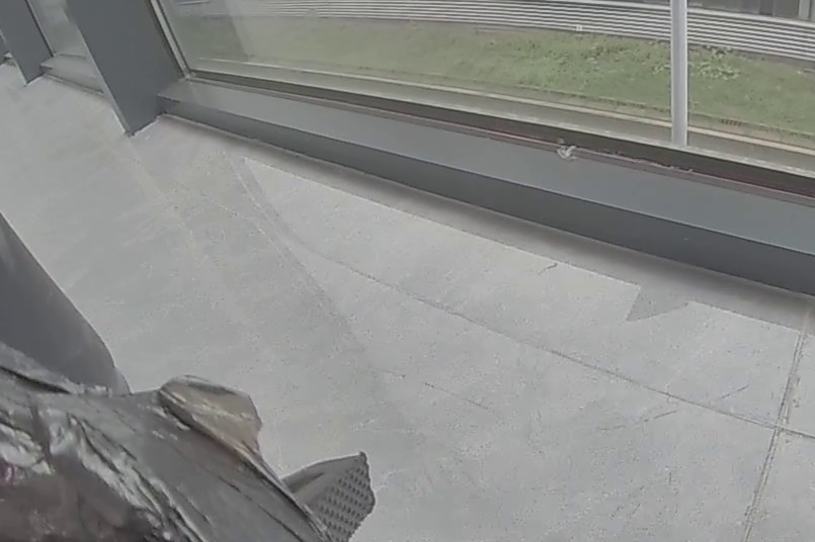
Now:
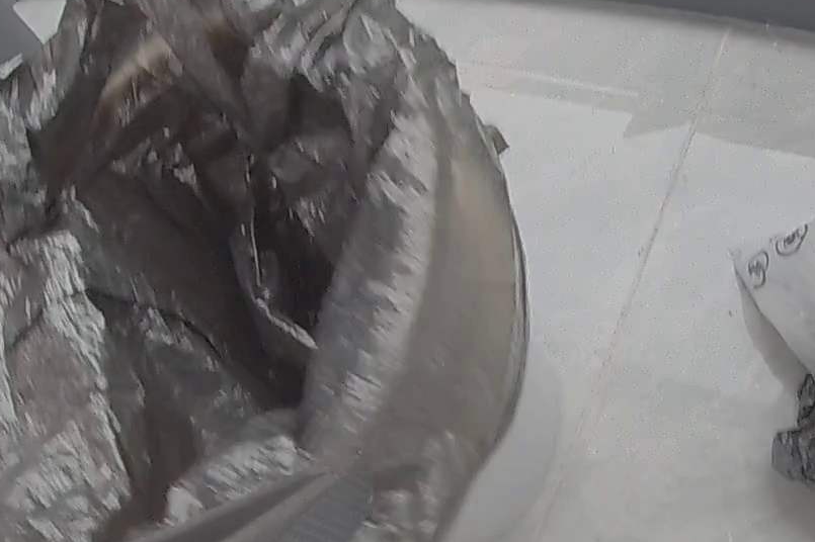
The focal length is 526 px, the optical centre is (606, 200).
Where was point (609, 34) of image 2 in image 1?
[667, 308]
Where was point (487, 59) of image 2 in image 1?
[517, 320]
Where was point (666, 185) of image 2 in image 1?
[737, 539]
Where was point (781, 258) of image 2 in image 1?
out of view
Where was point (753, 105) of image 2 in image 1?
out of view
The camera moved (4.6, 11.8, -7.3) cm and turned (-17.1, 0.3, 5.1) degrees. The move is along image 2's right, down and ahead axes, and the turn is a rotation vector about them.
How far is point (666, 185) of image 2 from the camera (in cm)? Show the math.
Match in image 1: (737, 539)
Lens distortion: too large to triangulate
Depth ≈ 40.3 cm
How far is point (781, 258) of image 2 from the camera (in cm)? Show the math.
Match in image 1: out of view, so can't triangulate
Depth ≈ 29.7 cm
